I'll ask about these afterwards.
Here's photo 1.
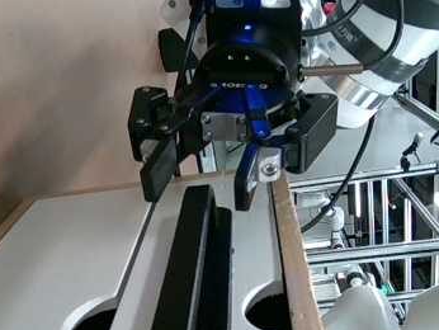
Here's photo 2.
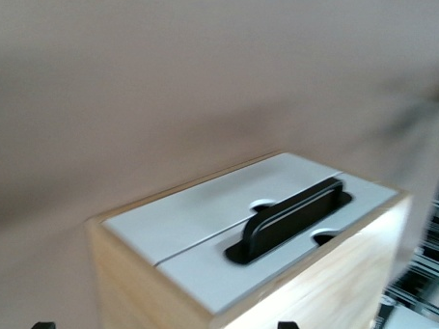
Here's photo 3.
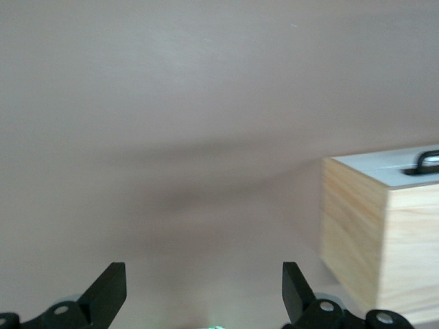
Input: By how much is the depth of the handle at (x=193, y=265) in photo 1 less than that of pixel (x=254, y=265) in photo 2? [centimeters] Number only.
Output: 14.7
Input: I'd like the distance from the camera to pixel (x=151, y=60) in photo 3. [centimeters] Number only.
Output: 48.2
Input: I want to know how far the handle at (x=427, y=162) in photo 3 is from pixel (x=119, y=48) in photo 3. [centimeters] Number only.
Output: 55.3
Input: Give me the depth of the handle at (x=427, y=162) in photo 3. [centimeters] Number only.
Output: 42.2
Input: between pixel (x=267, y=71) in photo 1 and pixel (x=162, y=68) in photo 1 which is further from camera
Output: pixel (x=162, y=68) in photo 1
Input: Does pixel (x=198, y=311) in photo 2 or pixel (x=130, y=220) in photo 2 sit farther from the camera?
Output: pixel (x=130, y=220) in photo 2
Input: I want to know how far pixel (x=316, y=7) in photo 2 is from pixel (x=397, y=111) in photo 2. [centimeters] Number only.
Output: 48.5
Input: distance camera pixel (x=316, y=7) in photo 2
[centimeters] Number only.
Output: 58.2
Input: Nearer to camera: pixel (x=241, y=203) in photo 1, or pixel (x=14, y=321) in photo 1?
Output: pixel (x=14, y=321) in photo 1
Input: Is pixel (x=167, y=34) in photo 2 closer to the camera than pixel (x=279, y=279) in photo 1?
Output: No.
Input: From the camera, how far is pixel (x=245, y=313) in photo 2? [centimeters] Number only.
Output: 28.8
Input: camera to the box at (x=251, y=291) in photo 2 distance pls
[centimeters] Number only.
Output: 31.1
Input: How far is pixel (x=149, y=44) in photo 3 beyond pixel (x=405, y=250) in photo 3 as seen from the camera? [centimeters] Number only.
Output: 6.8
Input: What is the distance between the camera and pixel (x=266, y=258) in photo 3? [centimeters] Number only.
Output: 63.7
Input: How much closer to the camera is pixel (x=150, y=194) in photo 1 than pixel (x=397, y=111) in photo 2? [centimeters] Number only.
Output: 64.9
